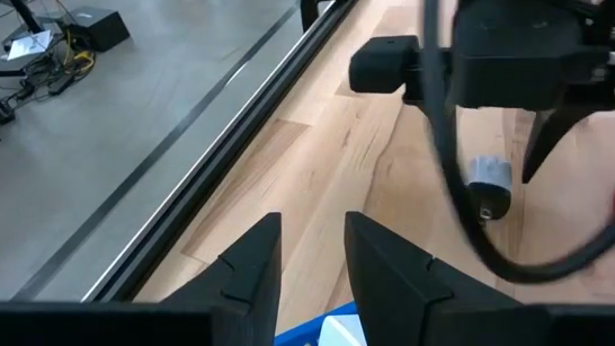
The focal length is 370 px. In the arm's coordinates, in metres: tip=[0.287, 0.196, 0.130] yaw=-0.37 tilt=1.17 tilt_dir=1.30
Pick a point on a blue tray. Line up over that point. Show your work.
Blue tray: pixel (313, 343)
Going straight down, the gripper lands at: (340, 318)
Offset right in the picture: about -0.014 m
Offset up in the picture: about -0.001 m
Picture right, in the arm's axes = (cos(yaw), sin(yaw)) = (cos(-0.37), sin(-0.37)) = (0.932, -0.362)
Picture up, in the arm's axes = (-sin(yaw), cos(yaw)) = (0.362, 0.932)
Move = offset right * picture right + offset up * picture up = -0.014 * (0.932, -0.362) + (-0.001) * (0.362, 0.932) = (-0.013, 0.004) m
Target = tip + move = (0.287, 0.196) + (-0.013, 0.004) = (0.274, 0.200) m
Distance to move = sqrt((-0.013)^2 + 0.004^2) = 0.014 m
Lined up before moving (within 0.02 m)? 0.014 < 0.02, so yes
